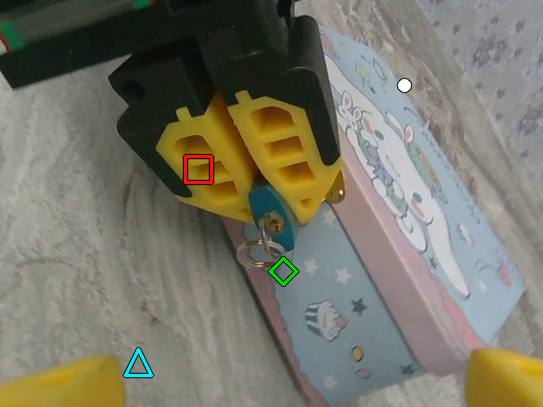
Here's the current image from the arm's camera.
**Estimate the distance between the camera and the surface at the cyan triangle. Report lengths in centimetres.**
The camera is 18.5 cm from the surface at the cyan triangle.

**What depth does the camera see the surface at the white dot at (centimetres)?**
Approximately 46.7 cm.

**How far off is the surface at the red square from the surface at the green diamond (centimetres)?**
approx 7.6 cm

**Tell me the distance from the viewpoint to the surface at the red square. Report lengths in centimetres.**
Estimated at 14.0 cm.

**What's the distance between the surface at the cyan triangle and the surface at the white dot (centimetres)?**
Roughly 39.5 cm in a straight line.

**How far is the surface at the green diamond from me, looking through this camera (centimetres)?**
I'd estimate 19.7 cm.

